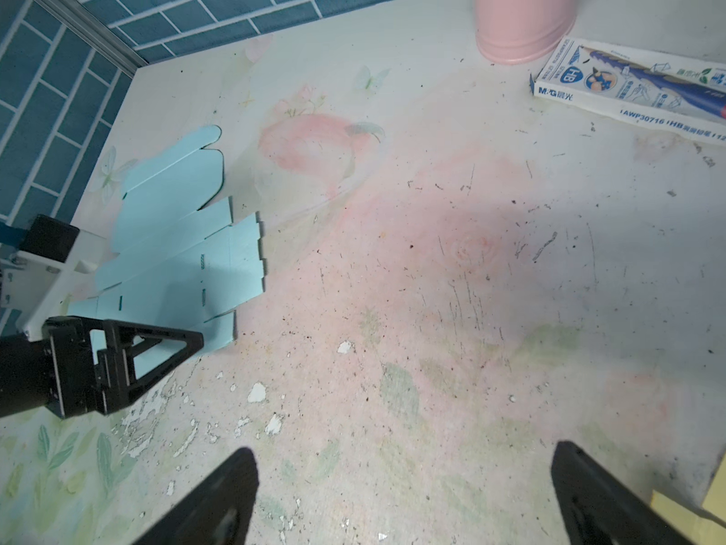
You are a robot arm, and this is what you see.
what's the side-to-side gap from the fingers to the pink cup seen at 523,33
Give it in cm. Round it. right: 11 cm
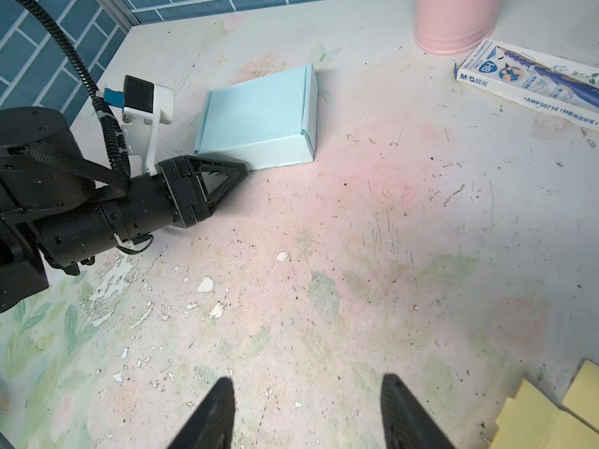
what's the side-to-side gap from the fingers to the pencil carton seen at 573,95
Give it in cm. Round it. right: 26 cm
